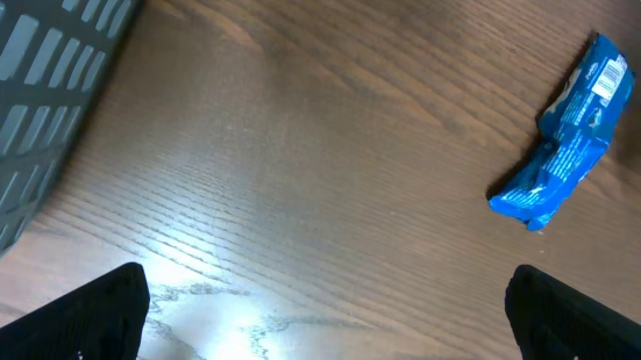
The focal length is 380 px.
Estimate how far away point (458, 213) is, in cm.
32.8
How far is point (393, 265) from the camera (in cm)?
32.0
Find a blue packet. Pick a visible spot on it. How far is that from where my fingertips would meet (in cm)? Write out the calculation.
Where the fingertips would meet: pixel (320, 285), depth ≈ 9.5 cm
Blue packet: pixel (579, 120), depth ≈ 29.9 cm
Ahead = object depth - fingertip depth = 29.9 - 9.5 = 20.4 cm
Right of the fingertips ≈ 20.5 cm
Down from the fingertips ≈ -5.9 cm
Total distance = √(ahead² + right² + down²) = √(20.4² + 20.5² + (-5.9)²) = 29.5 cm
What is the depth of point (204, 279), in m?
0.293
